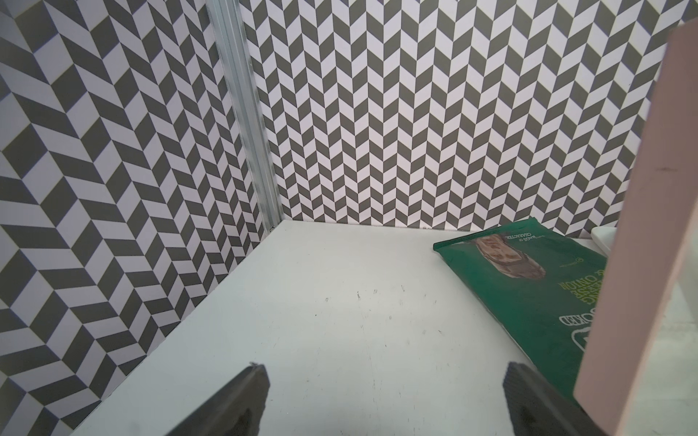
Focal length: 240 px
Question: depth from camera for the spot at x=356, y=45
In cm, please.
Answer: About 37.9 centimetres

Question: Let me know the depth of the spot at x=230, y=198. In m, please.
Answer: About 0.429 metres

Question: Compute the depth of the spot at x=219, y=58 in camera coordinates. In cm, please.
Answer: About 37.7 centimetres

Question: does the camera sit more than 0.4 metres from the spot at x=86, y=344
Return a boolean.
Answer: False

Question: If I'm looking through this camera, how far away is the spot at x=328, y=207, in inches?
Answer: About 20.1 inches

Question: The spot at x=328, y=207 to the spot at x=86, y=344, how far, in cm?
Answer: About 36.7 centimetres

